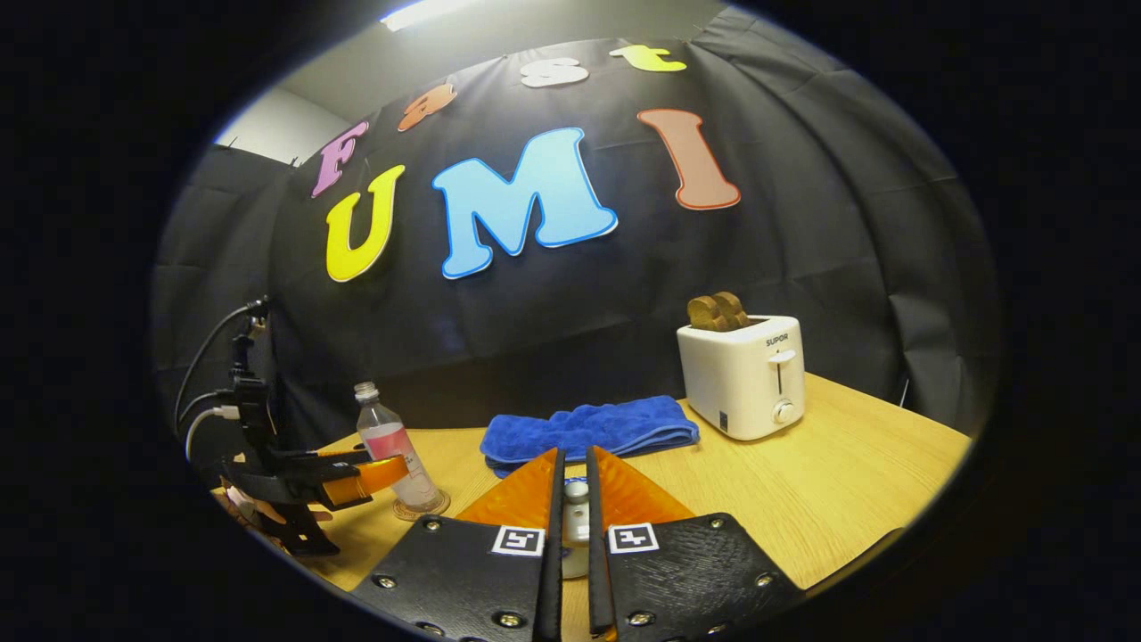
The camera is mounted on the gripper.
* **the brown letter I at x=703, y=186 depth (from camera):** 471 millimetres
